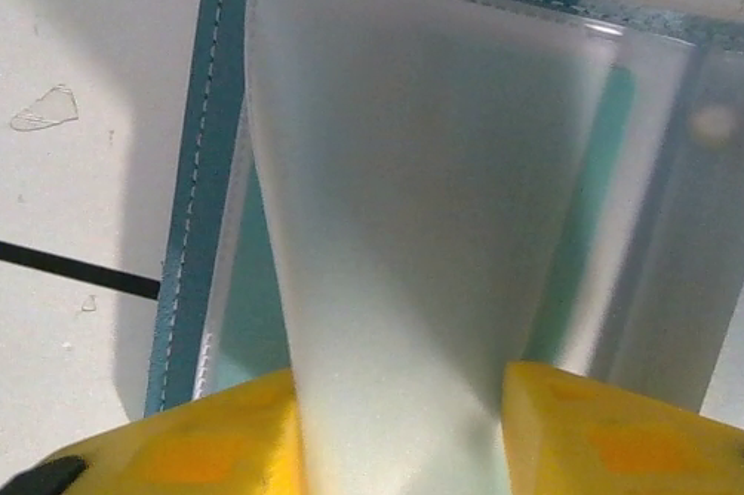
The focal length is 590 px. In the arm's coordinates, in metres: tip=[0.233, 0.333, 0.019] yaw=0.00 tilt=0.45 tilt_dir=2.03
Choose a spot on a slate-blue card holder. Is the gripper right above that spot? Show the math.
Slate-blue card holder: at (197, 191)
Going straight down, the gripper lands at: (412, 390)
Error right in the picture ≈ -0.040 m
Error up in the picture ≈ 0.033 m
Picture right, in the arm's axes = (cos(yaw), sin(yaw)) = (cos(0.00), sin(0.00)) = (1.000, 0.000)
Picture up, in the arm's axes = (-sin(yaw), cos(yaw)) = (0.000, 1.000)
Move = error right × picture right + error up × picture up = -0.040 × (1.000, 0.000) + 0.033 × (0.000, 1.000) = (-0.040, 0.033) m
Goal = tip + move = (0.233, 0.333) + (-0.040, 0.033) = (0.193, 0.366) m
Length of the move = √((-0.040)² + 0.033²) = 0.052 m
Lined up (within 0.02 m)? 0.052 ≥ 0.02, so no
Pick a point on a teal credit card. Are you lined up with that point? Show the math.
Teal credit card: at (598, 205)
Going straight down, the gripper lands at: (412, 390)
Error right in the picture ≈ 0.029 m
Error up in the picture ≈ 0.030 m
Picture right, in the arm's axes = (cos(yaw), sin(yaw)) = (cos(0.00), sin(0.00)) = (1.000, 0.000)
Picture up, in the arm's axes = (-sin(yaw), cos(yaw)) = (0.000, 1.000)
Move = error right × picture right + error up × picture up = 0.029 × (1.000, 0.000) + 0.030 × (0.000, 1.000) = (0.029, 0.030) m
Goal = tip + move = (0.233, 0.333) + (0.029, 0.030) = (0.262, 0.363) m
Length of the move = √(0.029² + 0.030²) = 0.042 m
Lined up (within 0.02 m)? 0.042 ≥ 0.02, so no
